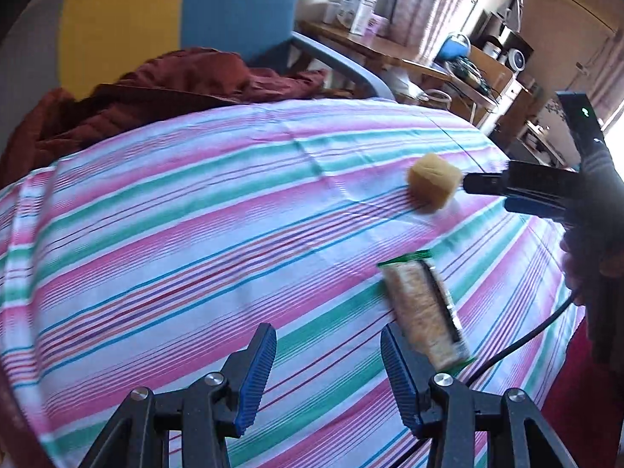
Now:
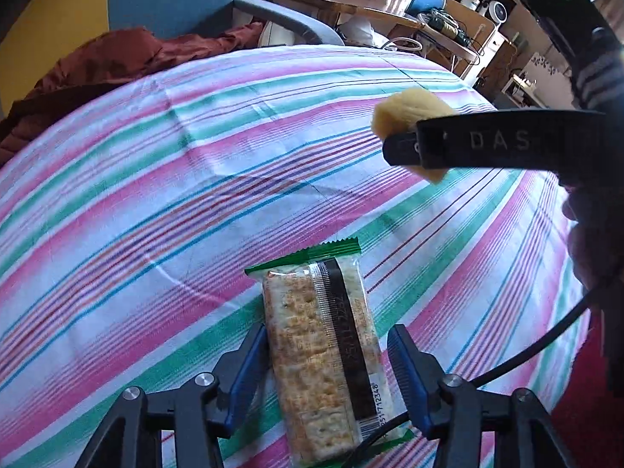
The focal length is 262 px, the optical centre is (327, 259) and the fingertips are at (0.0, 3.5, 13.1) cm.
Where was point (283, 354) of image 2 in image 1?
[410, 304]
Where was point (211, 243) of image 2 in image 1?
[354, 242]
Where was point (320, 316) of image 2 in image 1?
[425, 288]
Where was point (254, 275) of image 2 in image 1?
[382, 266]
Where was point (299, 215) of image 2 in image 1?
[401, 233]
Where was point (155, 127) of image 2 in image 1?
[286, 152]
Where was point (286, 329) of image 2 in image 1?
[411, 294]
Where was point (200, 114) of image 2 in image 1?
[321, 151]
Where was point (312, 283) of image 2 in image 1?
[418, 270]
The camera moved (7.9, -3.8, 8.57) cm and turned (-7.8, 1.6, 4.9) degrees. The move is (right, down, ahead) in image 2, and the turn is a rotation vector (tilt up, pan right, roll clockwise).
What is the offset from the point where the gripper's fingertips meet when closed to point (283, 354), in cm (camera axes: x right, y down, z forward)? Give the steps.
Same point in image 1: (410, 304)
Lens distortion: too large to triangulate
Depth: about 10.7 cm
Right of the camera: about -1.9 cm
Down from the camera: about 4.1 cm
From the fingertips = (right, down, depth) - fingertips = (-1.9, 4.1, 10.7) - (0.0, 3.5, 13.1) = (-1.9, 0.6, -2.4) cm
Between the fingers? yes
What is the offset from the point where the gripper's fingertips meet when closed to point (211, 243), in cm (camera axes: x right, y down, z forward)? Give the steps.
Same point in image 1: (354, 242)
Lens distortion: small
Without the rotation = (354, 242) rotated by (7.8, -1.6, -4.9) degrees = (344, 204)
Disparity in x = 344 - 211 = 133 px
Pixels from centre = 344 - 327 = 17 px
Depth = (focal length * move right - pixels from centre * move ahead) / disparity = (262 * 7.9 - 17 * 8.57) / 133 = (2069.8 - 145.69) / 133 = 1924.11 / 133 = 14.5 cm
Right of the camera: about -6.9 cm
Down from the camera: about -1.0 cm
From the fingertips = (right, down, depth) - fingertips = (-6.9, -1.0, 14.5) - (0.0, 3.5, 13.1) = (-6.9, -4.5, 1.4) cm
Between the fingers? no
